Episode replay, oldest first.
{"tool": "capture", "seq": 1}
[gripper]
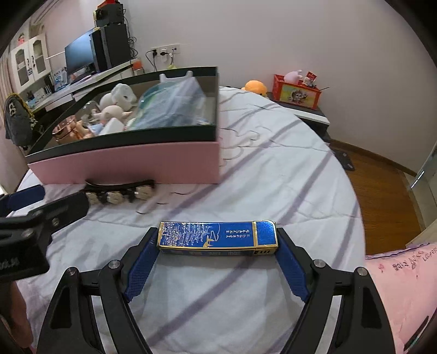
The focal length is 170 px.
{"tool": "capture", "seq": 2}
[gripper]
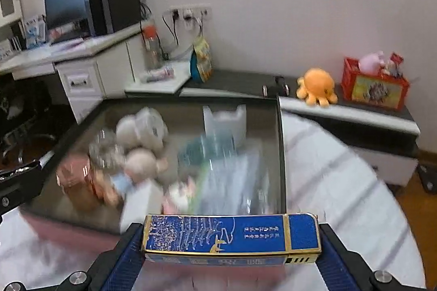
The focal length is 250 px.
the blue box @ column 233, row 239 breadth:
0.022 metres
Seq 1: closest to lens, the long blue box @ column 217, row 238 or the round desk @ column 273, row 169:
The long blue box
